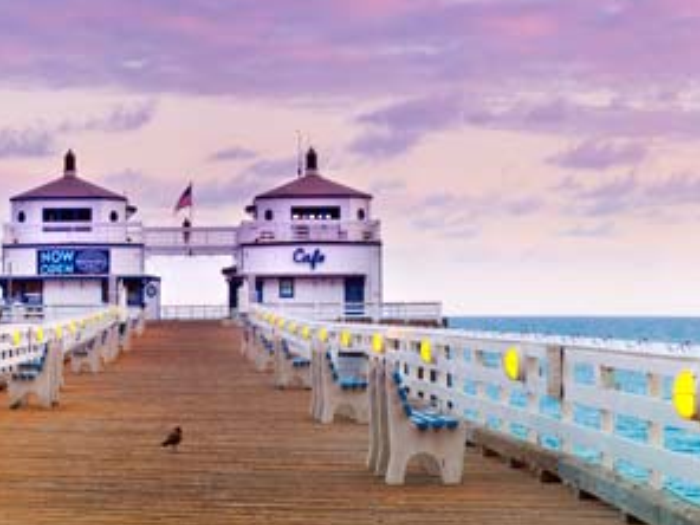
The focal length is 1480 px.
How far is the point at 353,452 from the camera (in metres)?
13.2

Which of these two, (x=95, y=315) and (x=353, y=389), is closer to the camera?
(x=353, y=389)

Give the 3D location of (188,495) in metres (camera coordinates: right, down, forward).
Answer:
(-1.11, 1.60, 10.13)

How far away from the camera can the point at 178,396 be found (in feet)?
67.9

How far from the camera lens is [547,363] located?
35.5 feet

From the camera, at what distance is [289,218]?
67.5 meters

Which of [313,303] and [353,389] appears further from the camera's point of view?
[313,303]

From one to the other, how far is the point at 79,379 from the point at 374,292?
42374 mm

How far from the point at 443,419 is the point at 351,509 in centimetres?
176

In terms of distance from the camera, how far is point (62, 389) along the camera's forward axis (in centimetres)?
2181

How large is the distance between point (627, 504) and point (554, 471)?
75.7 inches

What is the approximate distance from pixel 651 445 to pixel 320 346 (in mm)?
11039

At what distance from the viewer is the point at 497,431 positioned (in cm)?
1295

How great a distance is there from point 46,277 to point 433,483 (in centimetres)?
5781

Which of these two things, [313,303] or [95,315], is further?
[313,303]

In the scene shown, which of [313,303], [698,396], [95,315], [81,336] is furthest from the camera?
[313,303]

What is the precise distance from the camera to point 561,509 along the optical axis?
31.3 ft

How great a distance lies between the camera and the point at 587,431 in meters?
10.4

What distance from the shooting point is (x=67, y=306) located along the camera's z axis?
65.5 meters

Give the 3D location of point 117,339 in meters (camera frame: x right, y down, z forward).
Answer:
(-5.45, 1.80, 34.39)

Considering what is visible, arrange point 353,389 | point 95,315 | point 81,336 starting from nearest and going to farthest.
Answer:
point 353,389 < point 81,336 < point 95,315

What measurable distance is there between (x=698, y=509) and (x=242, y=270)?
60355mm

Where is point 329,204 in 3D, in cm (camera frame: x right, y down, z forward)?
(-95, -263, 6777)
